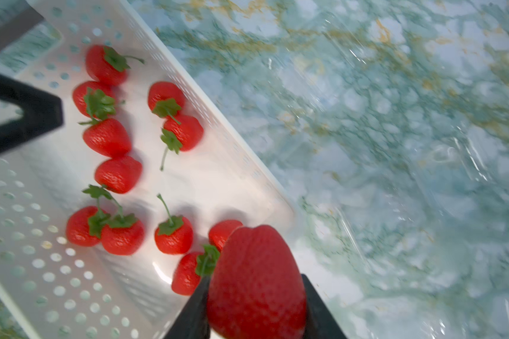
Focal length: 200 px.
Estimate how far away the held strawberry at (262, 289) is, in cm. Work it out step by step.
Actual size ≈ 3.8 cm
Edges: (209, 289), (304, 289)
Size in the image = 304 - 209 = 95 px
Depth = focal length * actual size / size in the image = 200 * 3.8 / 95 = 8.0 cm
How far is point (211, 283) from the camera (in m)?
0.081
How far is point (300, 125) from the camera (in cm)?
26.3
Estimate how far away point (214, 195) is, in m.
0.246
